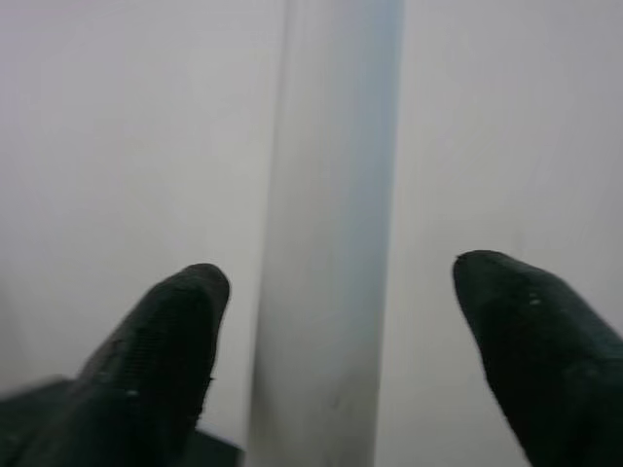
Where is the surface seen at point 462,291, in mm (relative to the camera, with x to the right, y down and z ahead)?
(36, 15, 100)

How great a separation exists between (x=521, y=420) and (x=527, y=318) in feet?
0.06

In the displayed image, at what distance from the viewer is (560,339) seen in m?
0.07

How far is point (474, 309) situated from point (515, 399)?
0.070 ft

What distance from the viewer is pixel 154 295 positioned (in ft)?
0.26

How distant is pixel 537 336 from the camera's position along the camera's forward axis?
6.9cm

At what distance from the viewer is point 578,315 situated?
0.223 ft

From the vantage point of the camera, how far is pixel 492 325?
8.1 cm

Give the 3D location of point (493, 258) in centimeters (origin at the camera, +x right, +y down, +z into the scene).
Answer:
(4.1, 0.6, 9.3)

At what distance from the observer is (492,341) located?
0.08m

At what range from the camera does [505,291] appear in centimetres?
8.0

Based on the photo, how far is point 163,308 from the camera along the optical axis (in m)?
0.07

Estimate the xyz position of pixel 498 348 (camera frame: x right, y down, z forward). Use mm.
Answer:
(36, 23, 79)

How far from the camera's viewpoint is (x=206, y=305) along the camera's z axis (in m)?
0.09

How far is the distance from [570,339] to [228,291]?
78 millimetres
